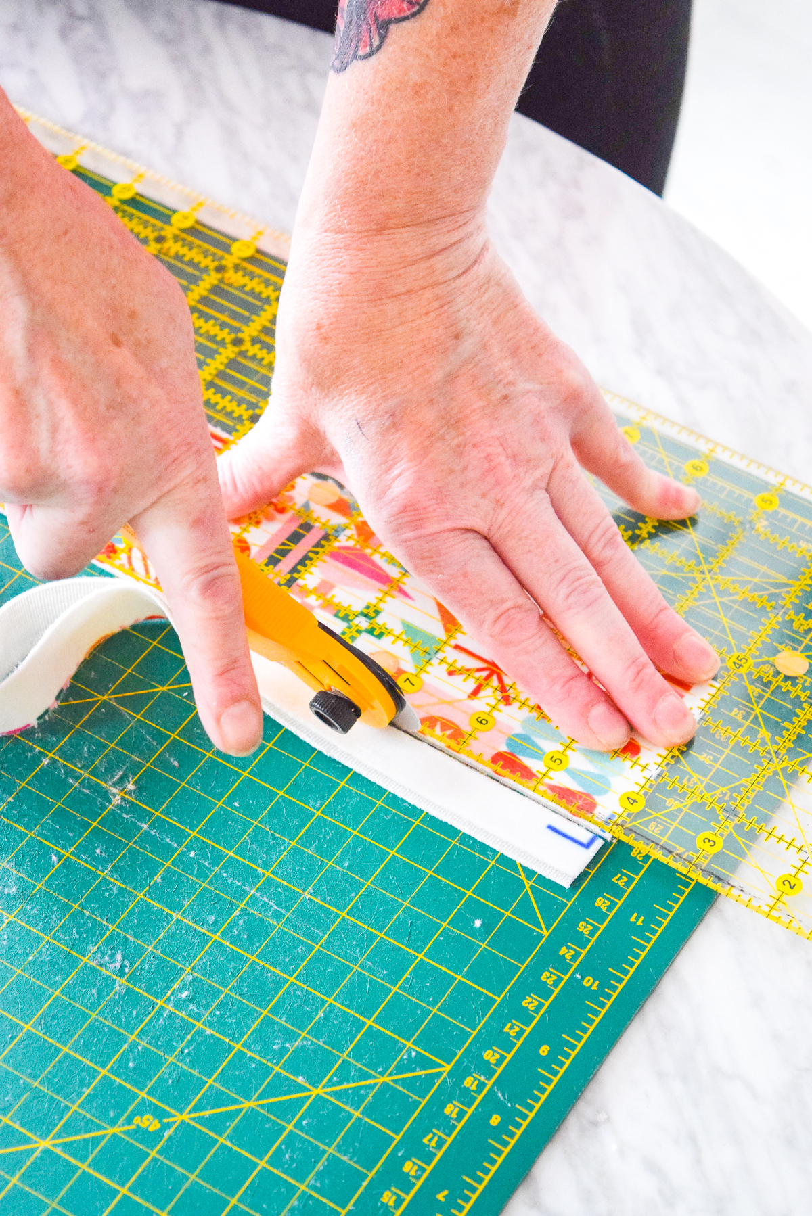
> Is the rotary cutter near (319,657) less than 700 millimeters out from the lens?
Yes
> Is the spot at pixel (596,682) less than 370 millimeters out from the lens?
No
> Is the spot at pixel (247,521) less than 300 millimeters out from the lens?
No
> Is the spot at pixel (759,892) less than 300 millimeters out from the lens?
No
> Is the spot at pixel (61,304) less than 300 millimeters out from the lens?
No
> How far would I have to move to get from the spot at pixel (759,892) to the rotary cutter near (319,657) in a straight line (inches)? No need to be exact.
Around 5 inches
